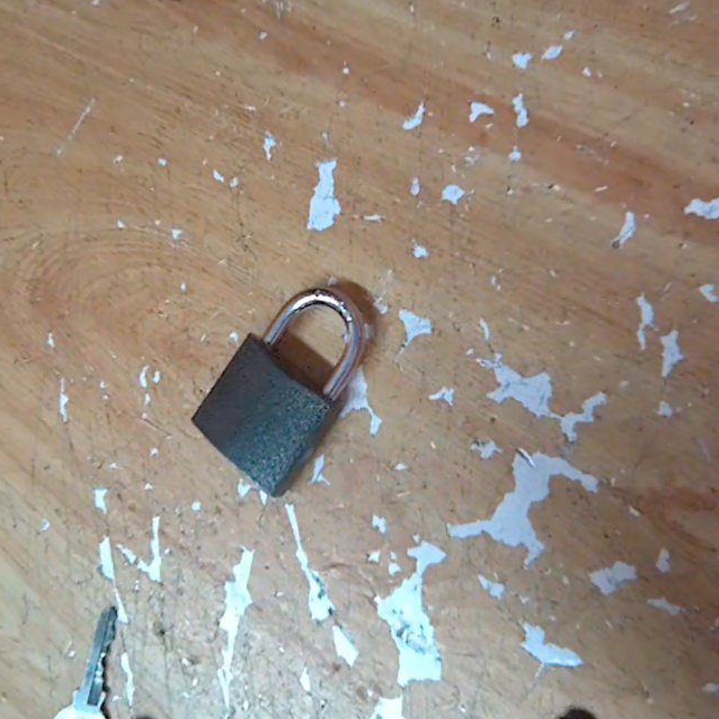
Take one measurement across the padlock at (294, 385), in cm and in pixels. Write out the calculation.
Physical span: about 3.2 cm
Opposite edges: (240, 348), (335, 413)
Span in the image = sqrt((335 - 240)^2 + (413 - 348)^2) = 115 px
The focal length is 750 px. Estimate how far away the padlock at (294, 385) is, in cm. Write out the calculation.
Depth = focal length * physical span / span in the image = 750 * 3.2 / 115 = 20.9 cm
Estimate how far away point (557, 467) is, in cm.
18.5
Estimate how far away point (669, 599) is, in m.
0.173
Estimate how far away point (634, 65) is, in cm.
19.6
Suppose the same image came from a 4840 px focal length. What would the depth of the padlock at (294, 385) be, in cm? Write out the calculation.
Depth = focal length * physical span / span in the image = 4840 * 3.2 / 115 = 134.7 cm
